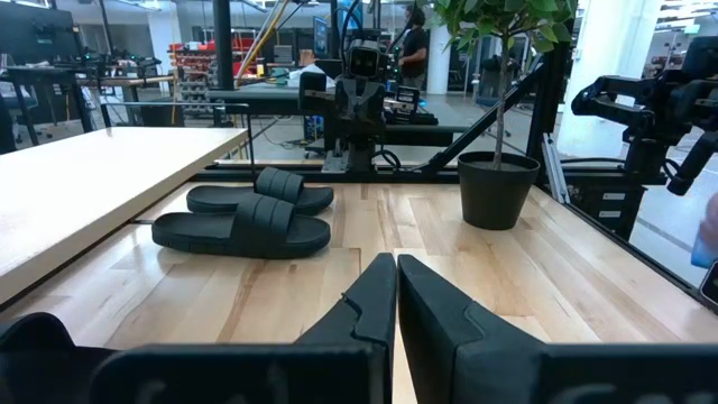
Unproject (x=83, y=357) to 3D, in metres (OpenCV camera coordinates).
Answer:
(-0.208, 0.114, 0.269)

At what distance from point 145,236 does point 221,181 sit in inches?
9.74

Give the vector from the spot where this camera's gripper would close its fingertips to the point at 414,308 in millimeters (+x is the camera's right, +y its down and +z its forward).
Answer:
(1, 3, -30)

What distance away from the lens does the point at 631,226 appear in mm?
745

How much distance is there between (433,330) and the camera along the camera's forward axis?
68 millimetres

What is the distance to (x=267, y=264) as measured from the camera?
0.477 meters

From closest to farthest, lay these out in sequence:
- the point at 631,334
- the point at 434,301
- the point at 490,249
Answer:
the point at 434,301 < the point at 631,334 < the point at 490,249

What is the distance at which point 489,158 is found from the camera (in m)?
0.652

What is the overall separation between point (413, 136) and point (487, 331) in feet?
3.574

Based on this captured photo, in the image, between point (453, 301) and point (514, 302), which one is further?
point (514, 302)

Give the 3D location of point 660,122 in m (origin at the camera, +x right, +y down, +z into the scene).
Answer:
(0.524, -0.145, 0.631)

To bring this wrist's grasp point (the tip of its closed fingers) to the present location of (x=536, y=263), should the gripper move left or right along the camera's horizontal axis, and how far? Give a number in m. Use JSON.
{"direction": "right", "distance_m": 0.230}

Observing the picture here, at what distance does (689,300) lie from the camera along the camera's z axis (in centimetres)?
42.9

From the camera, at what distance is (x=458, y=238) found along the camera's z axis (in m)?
0.561

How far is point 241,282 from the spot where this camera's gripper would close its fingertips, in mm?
375

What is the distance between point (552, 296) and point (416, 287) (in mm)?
416

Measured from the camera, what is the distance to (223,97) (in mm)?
1156

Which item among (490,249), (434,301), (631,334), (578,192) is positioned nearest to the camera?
(434,301)

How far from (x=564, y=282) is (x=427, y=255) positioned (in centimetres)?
17.5

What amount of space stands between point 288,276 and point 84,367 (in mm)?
225

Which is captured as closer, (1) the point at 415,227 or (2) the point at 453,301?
(2) the point at 453,301

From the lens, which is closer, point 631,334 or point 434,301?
point 434,301

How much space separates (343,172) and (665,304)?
0.574 meters

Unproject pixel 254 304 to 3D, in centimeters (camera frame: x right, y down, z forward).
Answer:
(-12.0, 10.9, 40.0)

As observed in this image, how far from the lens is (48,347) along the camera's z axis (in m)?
0.276

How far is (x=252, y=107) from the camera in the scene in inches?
45.33

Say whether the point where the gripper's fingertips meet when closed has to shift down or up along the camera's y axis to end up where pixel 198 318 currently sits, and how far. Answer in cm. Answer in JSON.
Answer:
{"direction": "down", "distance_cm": 9.9}
